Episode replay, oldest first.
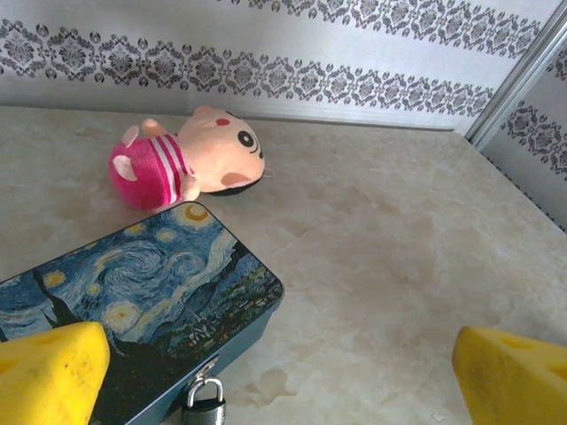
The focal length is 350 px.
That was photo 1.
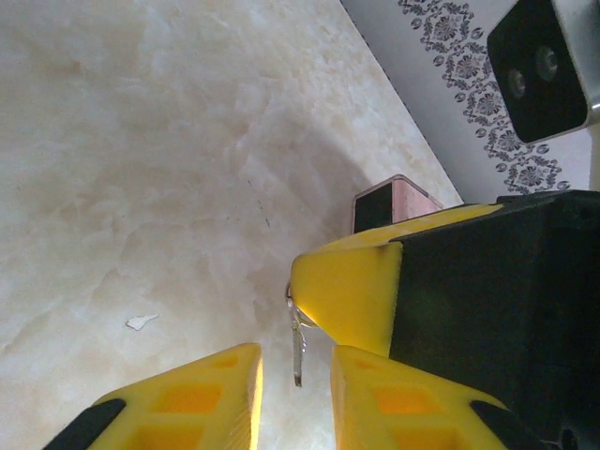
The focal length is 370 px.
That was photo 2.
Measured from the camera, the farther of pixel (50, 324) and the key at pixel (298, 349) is the key at pixel (298, 349).
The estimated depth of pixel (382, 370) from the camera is 0.076 meters.
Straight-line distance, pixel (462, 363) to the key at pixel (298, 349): 0.166 meters.
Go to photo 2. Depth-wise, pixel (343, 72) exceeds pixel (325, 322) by 0.316 meters.
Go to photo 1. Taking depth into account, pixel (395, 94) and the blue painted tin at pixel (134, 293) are 0.613 meters apart.
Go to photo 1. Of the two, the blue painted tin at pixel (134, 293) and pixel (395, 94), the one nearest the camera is the blue painted tin at pixel (134, 293).
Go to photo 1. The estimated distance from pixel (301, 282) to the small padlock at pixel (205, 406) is 0.170 meters.
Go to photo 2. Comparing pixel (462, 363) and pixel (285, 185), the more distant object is pixel (285, 185).
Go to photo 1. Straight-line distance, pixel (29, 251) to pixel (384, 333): 0.363 meters.
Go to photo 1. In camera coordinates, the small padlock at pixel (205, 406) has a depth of 0.251 meters.
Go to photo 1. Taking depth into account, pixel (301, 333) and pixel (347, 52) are 0.467 meters apart.
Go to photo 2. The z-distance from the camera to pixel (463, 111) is 0.524 meters.
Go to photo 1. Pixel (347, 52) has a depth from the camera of 0.582 meters.
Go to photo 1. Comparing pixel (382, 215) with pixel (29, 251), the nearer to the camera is pixel (29, 251).
